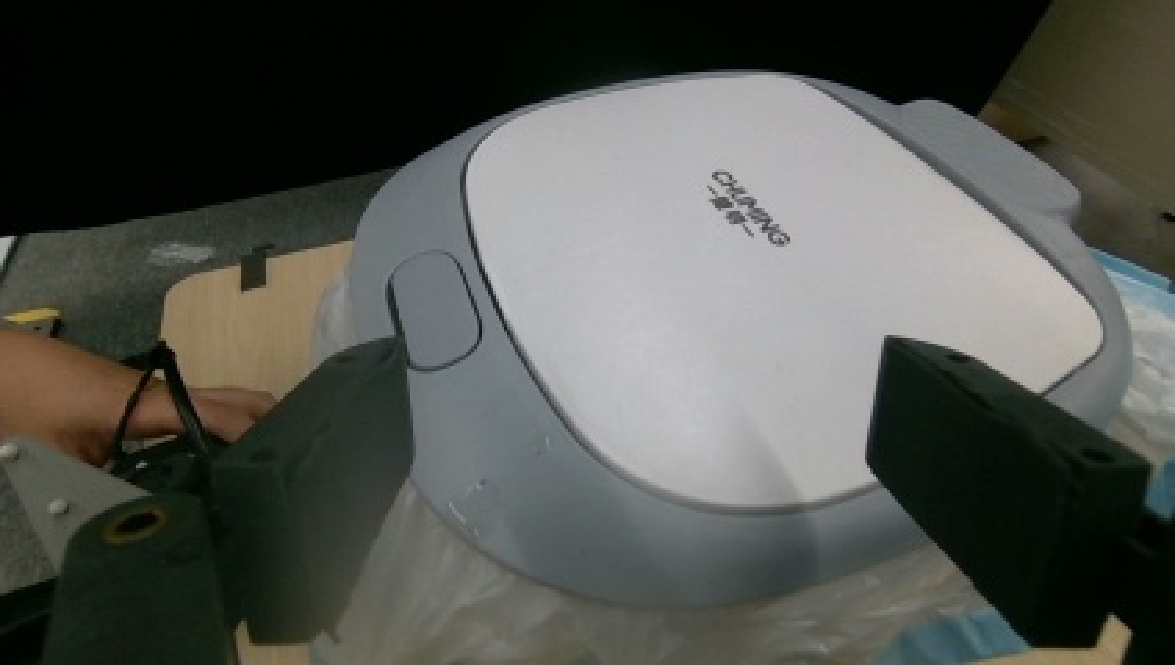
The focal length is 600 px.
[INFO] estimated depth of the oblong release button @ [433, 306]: 0.159 m
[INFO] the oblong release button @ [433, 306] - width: 0.022 m
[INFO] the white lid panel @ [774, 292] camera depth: 0.159 m
